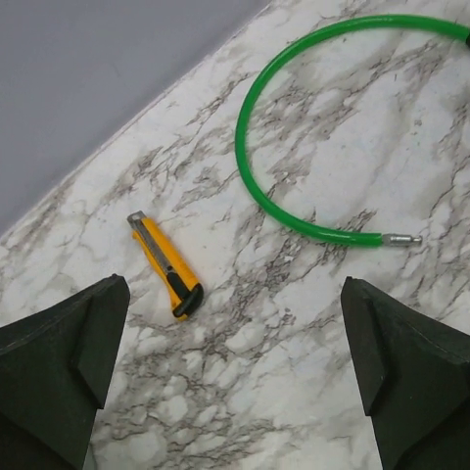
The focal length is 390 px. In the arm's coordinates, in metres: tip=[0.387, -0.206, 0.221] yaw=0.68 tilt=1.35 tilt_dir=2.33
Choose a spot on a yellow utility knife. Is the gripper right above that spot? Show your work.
Yellow utility knife: at (165, 266)
Where the gripper would land: (325, 364)
Gap right in the picture: about -0.152 m
Gap up in the picture: about 0.102 m
Picture right, in the arm's axes = (cos(yaw), sin(yaw)) = (cos(0.68), sin(0.68)) = (0.778, 0.629)
Picture up, in the arm's axes = (-sin(yaw), cos(yaw)) = (-0.629, 0.778)
Move = gap right * picture right + gap up * picture up = -0.152 * (0.778, 0.629) + 0.102 * (-0.629, 0.778) = (-0.182, -0.016) m
New position = tip + move = (0.387, -0.206) + (-0.182, -0.016) = (0.205, -0.222) m
Length of the move = sqrt((-0.182)^2 + (-0.016)^2) = 0.183 m
Lined up (within 0.02 m)? 0.183 >= 0.02, so no
